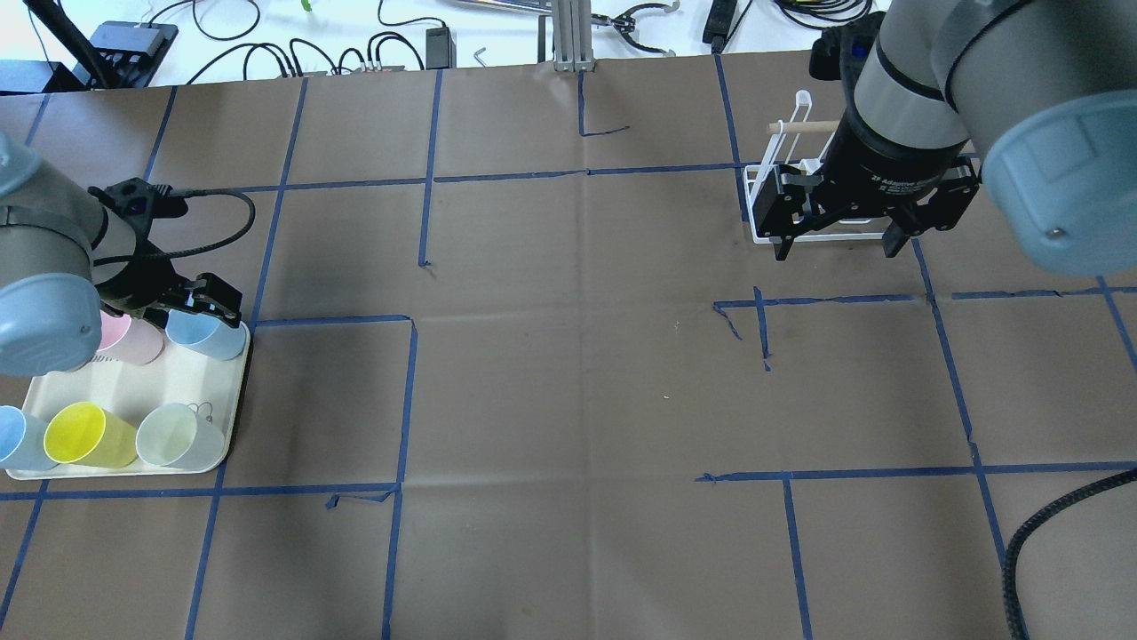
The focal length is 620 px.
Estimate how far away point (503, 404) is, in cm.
83.2
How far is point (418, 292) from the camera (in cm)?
91.1
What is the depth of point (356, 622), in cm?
73.4
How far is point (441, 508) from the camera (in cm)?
78.1
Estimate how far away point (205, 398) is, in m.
0.86
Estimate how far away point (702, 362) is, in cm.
84.4
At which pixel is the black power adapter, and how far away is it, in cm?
(440, 47), 120.8 cm
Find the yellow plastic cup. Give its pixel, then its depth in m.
(80, 433), 0.807 m
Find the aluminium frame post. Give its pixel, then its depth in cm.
(572, 48), 102.7 cm
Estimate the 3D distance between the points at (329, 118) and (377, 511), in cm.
66.6
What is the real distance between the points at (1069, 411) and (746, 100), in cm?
63.6
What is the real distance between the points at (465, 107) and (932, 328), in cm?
79.2
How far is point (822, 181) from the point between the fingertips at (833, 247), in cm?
10.5
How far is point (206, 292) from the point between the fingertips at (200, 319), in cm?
11.9
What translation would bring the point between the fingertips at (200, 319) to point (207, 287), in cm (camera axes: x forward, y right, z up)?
-9.5, 6.4, 3.4
